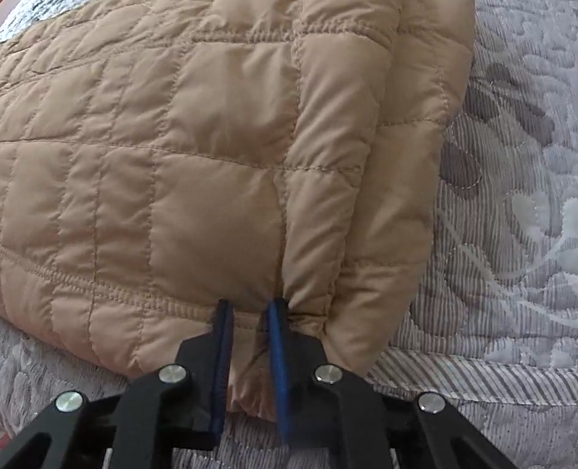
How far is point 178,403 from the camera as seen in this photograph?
2.84 inches

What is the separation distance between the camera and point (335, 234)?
0.379ft

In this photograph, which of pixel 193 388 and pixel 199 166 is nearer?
pixel 193 388

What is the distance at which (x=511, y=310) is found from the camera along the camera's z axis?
0.119 meters

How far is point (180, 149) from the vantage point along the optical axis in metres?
0.132

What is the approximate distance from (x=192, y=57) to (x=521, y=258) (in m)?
0.179

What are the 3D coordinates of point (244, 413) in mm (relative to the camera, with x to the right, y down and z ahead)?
(-18, 79, 132)

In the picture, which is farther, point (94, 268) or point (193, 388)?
point (94, 268)

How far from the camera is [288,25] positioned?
132mm

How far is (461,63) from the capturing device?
12.5 cm

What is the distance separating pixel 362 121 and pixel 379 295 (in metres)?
0.064

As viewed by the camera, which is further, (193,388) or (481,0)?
(481,0)

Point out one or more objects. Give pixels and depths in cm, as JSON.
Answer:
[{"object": "tan quilted jacket", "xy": [198, 135], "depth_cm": 13.0}]

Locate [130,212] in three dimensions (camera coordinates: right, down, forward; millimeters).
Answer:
(-68, -9, 133)

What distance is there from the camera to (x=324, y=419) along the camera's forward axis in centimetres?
7.3

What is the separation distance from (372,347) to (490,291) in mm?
59

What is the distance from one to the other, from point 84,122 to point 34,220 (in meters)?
0.063

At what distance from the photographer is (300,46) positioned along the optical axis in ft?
0.420
